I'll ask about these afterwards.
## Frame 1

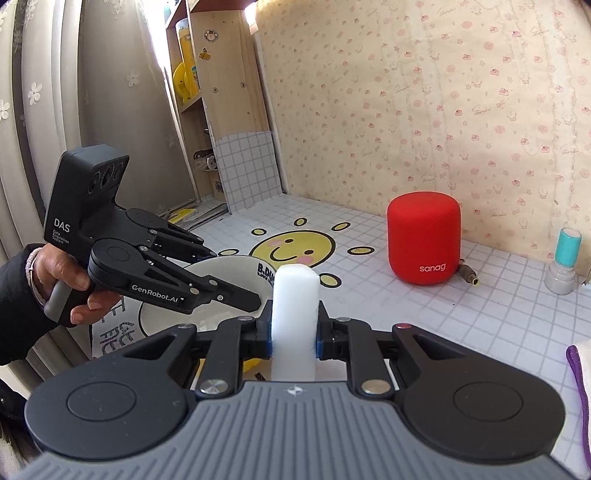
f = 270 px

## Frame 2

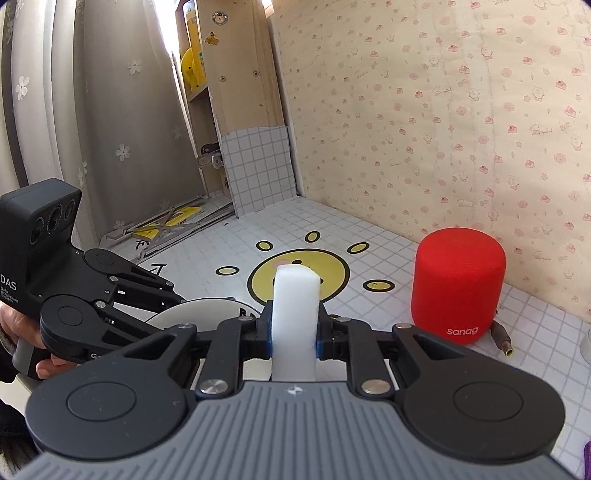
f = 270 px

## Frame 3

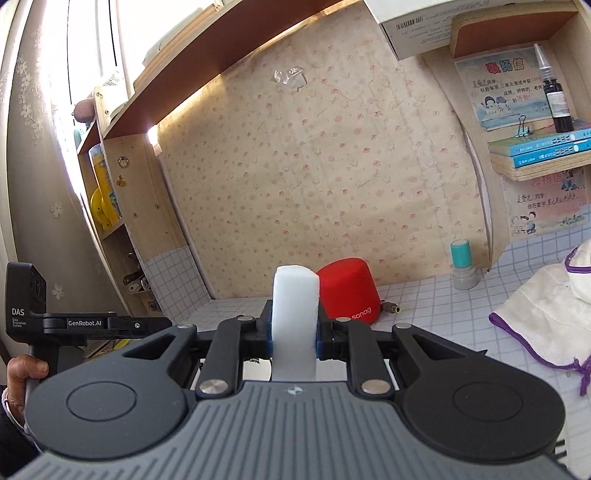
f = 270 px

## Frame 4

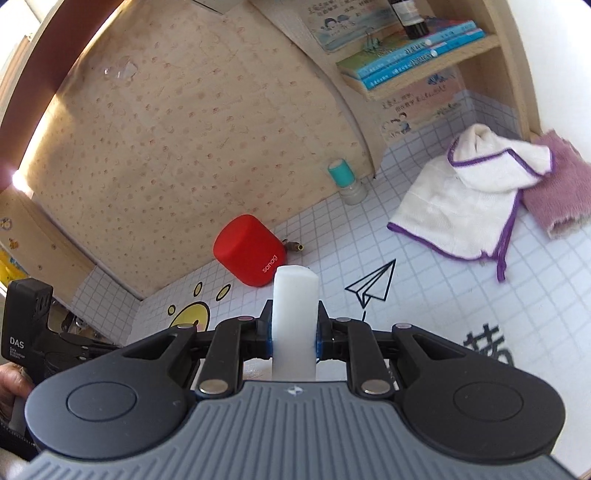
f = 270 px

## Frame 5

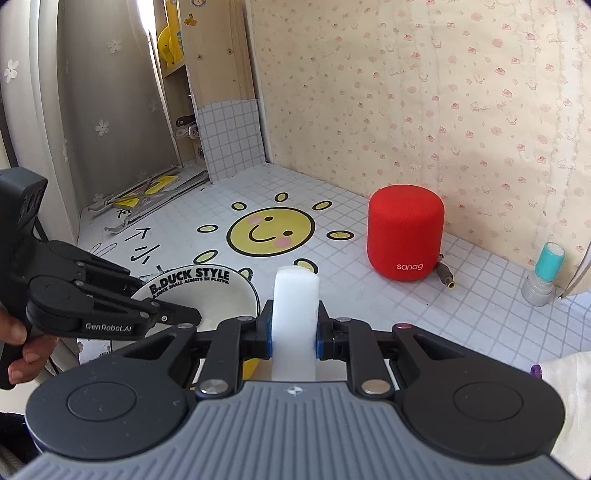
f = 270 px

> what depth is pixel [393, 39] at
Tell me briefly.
Somewhere near 246 millimetres.
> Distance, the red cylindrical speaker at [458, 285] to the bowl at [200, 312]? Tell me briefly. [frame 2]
I get 189 millimetres.
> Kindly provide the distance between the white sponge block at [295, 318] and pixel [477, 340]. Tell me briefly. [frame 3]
~233 millimetres
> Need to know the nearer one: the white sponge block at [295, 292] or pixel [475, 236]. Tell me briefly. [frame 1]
Looks like the white sponge block at [295, 292].
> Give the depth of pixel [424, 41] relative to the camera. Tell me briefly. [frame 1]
Approximately 236 millimetres.
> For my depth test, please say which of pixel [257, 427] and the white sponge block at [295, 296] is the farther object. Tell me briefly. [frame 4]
The white sponge block at [295, 296], it's more distant.
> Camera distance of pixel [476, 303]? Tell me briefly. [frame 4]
About 192 millimetres.
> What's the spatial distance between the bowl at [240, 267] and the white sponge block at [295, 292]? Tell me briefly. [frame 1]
154 millimetres or so.
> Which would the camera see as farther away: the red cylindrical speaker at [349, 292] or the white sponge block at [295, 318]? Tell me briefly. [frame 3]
The red cylindrical speaker is further.
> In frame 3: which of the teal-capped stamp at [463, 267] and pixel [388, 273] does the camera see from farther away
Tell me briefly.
Pixel [388, 273] is the farther one.
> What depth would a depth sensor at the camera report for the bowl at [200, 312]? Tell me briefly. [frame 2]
It's about 197 millimetres away.
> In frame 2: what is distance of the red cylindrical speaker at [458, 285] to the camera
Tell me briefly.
Depth: 165 millimetres.
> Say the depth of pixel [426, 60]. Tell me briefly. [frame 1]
Around 249 millimetres.
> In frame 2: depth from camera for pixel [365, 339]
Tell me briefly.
Somewhere near 79 millimetres.
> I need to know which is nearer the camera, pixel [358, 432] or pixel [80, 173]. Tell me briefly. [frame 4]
Should be pixel [358, 432].
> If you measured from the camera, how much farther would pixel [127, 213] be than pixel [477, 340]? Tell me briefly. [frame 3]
My estimate is 286 millimetres.
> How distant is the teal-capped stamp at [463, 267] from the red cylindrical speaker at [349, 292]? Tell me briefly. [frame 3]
About 160 millimetres.
